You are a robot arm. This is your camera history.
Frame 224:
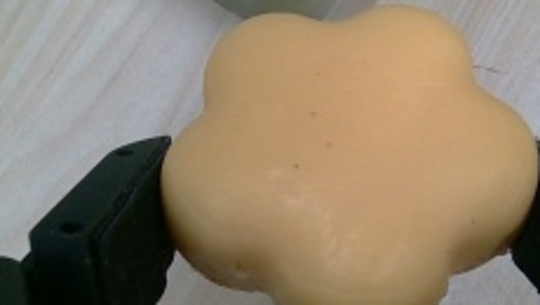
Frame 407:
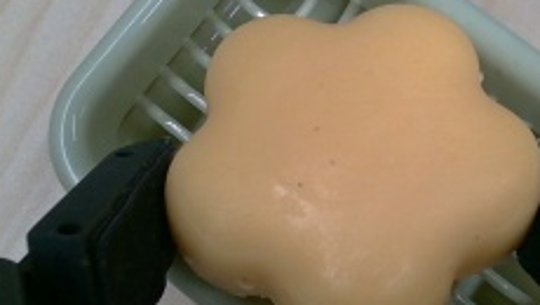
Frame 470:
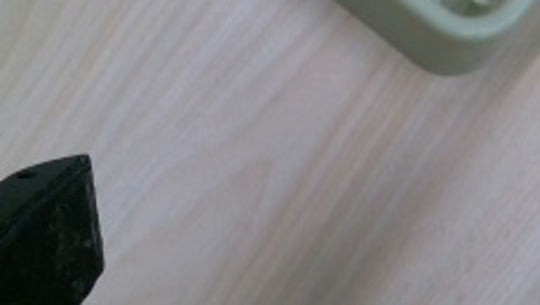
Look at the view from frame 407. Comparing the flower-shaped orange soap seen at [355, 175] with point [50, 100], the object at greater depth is point [50, 100].
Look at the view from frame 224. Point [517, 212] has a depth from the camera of 8.0 centimeters.
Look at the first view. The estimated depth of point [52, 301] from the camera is 7.2 centimeters.
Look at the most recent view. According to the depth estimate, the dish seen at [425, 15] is 16.3 centimeters from the camera.
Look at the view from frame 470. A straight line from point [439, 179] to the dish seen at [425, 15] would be 5.9 centimeters long.
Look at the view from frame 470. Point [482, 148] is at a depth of 18.3 centimeters.
